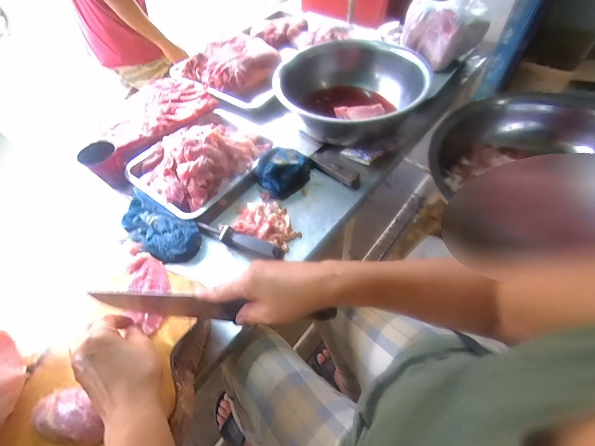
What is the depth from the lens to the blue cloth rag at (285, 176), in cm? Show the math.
Opposite edges: (264, 189), (300, 153)
Actual size parallel to the image plane ≈ 11.9 cm
Size in pixels = √((300 - 264)² + (189 - 153)²) = 51 px
Focal length ≈ 300 px
Depth = focal length · actual size / size in pixels = 300 · 11.9 / 51 = 70.0 cm
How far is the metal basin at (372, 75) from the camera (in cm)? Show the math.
Opposite edges: (272, 85), (432, 85)
Actual size parallel to the image plane ≈ 41.7 cm
Size in pixels = 432 - 272 = 160 px
Depth = focal length · actual size / size in pixels = 300 · 41.7 / 160 = 78.2 cm
